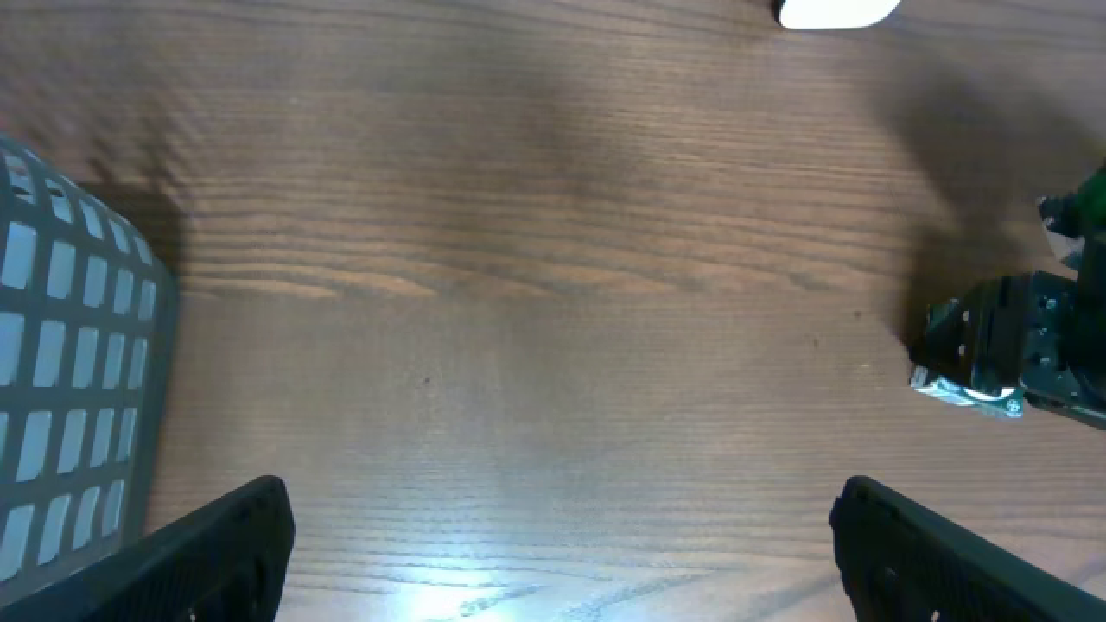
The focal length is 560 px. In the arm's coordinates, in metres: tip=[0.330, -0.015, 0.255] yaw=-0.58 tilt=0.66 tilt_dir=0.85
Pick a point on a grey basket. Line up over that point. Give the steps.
Grey basket: at (87, 284)
Where the gripper would land: (509, 446)
Offset right in the image ≈ -0.193 m
Offset up in the image ≈ 0.073 m
Image right, in the arm's axes = (cos(yaw), sin(yaw)) = (cos(-0.58), sin(-0.58)) = (0.836, -0.548)
Image up, in the arm's axes = (-sin(yaw), cos(yaw)) = (0.548, 0.836)
Move = offset right · image right + offset up · image up = -0.193 · (0.836, -0.548) + 0.073 · (0.548, 0.836) = (-0.121, 0.167) m
New position = tip + move = (0.330, -0.015) + (-0.121, 0.167) = (0.209, 0.152) m
Length of the move = √((-0.121)² + 0.167²) = 0.206 m
Lined up before moving (within 0.02 m)? 0.206 ≥ 0.02, so no
